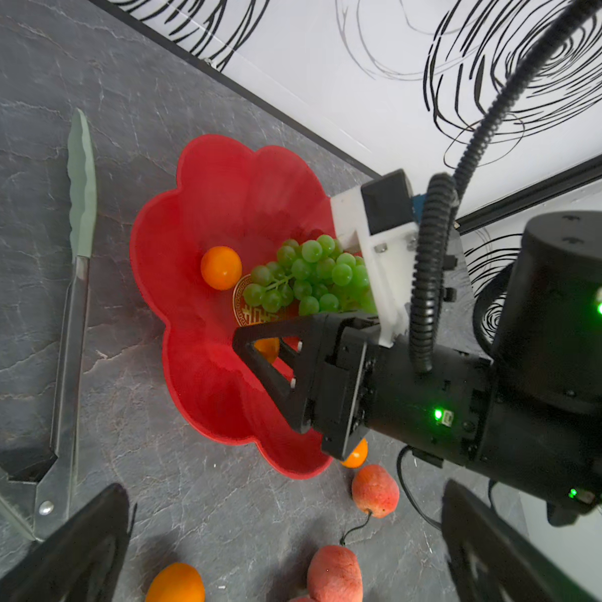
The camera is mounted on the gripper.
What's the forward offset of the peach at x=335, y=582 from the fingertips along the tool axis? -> approximately 7.6 cm
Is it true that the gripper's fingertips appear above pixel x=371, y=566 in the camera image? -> yes
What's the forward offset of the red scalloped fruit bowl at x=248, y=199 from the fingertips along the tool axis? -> approximately 25.3 cm
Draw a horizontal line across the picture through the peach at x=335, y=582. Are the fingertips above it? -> yes
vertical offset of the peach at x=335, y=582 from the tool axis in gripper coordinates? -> 19.7 cm down
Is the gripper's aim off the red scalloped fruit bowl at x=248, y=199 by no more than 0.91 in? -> no
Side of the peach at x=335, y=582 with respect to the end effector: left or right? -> right
